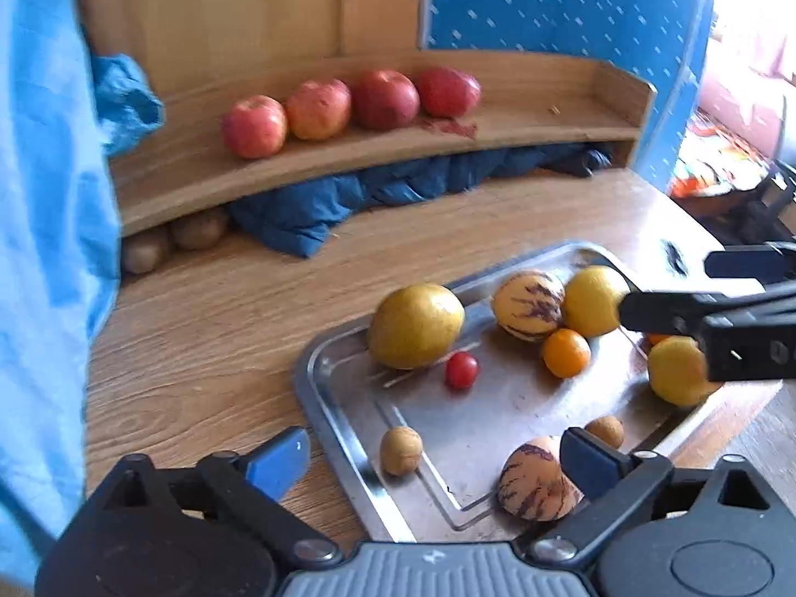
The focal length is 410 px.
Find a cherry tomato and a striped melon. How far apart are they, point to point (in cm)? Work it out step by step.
Cherry tomato: pixel (462, 370), depth ≈ 27.8 cm
Striped melon: pixel (528, 306), depth ≈ 28.4 cm
Difference across the image ≈ 6.5 cm
Depth difference = 28.4 − 27.8 = 0.6 cm
Total distance = √(difference across the image² + depth difference²) = √(6.5² + 0.6²) = 6.5 cm
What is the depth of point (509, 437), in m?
0.267
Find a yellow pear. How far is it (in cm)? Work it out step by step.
Position in the image: (415, 326)
Edges: (403, 370), (429, 283)
Apparent size = √((429 − 403)² + (370 − 283)²) = 91 px
True size ≈ 6.1 cm
Depth = focal length × true size / apparent size = 410 × 6.1 / 91 = 27.5 cm
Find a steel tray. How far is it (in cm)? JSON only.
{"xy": [343, 419], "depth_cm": 26.3}
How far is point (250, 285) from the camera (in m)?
0.333
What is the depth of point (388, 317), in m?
0.258
